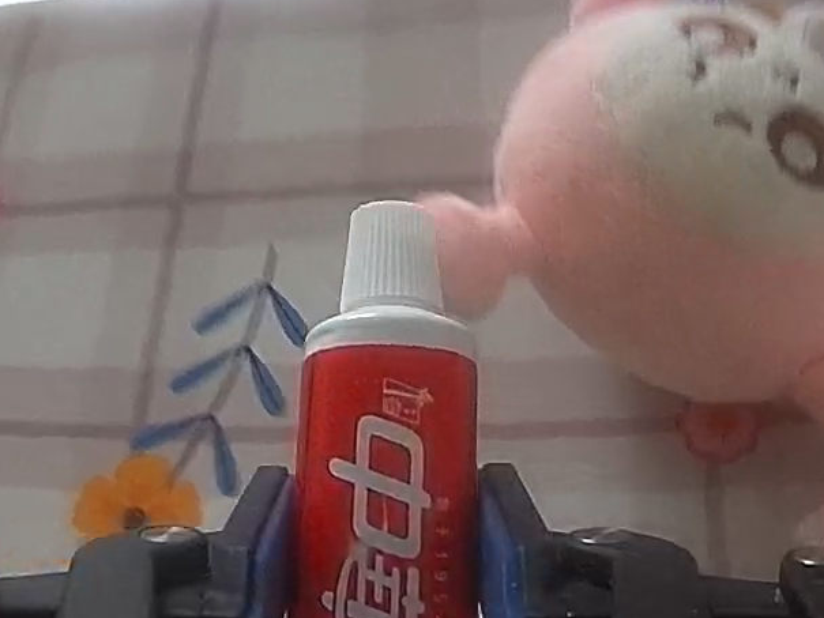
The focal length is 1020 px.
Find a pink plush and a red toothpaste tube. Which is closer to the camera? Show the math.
Pink plush: pixel (706, 204), depth ≈ 17.2 cm
Red toothpaste tube: pixel (379, 545), depth ≈ 11.5 cm
Comparison: 11.5 < 17.2
Answer: red toothpaste tube
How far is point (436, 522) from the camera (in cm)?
11.7
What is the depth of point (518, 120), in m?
0.191
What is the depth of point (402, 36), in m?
0.287
